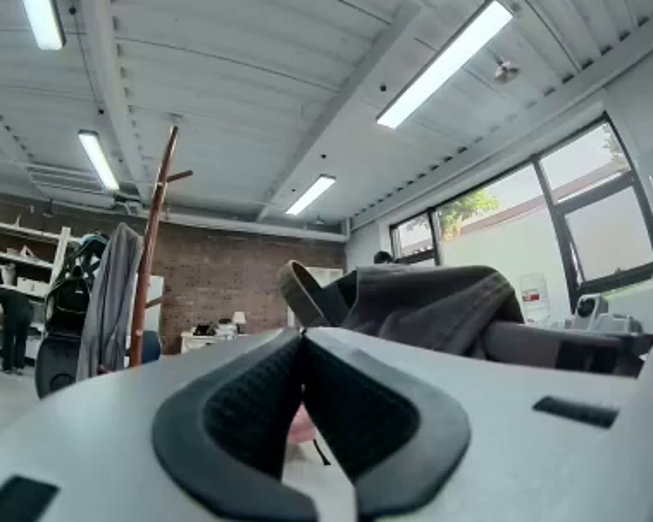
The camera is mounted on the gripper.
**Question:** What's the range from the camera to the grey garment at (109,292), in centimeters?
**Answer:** About 56.0 cm.

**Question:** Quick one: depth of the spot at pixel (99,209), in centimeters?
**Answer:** About 324.7 cm.

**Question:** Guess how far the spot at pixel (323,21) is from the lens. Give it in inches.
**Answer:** About 48.0 in.

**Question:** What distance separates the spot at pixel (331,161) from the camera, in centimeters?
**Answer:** About 288.3 cm.

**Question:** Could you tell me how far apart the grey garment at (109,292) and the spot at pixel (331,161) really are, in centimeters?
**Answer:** About 272.0 cm.

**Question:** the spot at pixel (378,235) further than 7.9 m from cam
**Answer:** Nope.

